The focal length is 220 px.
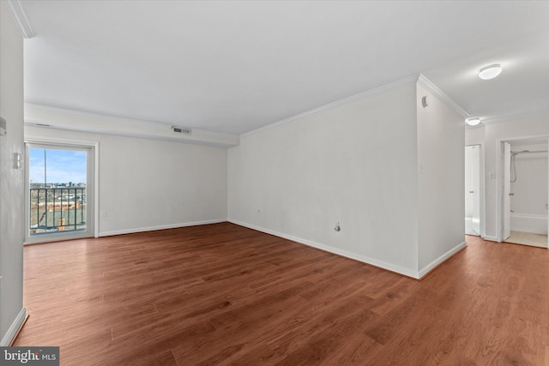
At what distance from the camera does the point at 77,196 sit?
4840mm

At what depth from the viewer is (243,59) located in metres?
2.45

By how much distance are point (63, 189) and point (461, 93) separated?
754cm

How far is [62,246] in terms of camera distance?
416 cm

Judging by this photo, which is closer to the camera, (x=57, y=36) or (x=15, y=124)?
(x=15, y=124)

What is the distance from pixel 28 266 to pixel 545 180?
10.1 metres

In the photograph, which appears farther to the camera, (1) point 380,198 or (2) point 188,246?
(2) point 188,246

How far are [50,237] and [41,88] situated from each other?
119 inches

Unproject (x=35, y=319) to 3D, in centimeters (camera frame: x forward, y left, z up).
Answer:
(192, 208, -119)

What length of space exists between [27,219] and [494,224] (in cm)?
939

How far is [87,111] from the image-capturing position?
427 centimetres

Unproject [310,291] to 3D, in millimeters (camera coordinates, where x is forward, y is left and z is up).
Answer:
(2469, -398, -1209)

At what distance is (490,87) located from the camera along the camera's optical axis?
3066 mm

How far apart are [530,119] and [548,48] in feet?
10.0

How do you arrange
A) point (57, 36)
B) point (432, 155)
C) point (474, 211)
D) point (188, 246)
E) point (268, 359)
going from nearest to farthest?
point (268, 359), point (57, 36), point (432, 155), point (188, 246), point (474, 211)

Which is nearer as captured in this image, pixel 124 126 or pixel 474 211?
pixel 124 126

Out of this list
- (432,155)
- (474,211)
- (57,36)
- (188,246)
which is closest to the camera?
(57,36)

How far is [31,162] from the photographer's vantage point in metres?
4.32

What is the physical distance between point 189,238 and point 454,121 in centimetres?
551

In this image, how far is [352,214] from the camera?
3482 mm

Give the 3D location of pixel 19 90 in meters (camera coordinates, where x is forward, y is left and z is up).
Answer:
(1.78, 2.06, 0.75)

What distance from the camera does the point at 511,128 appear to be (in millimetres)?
4469

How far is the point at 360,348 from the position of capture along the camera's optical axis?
1618mm
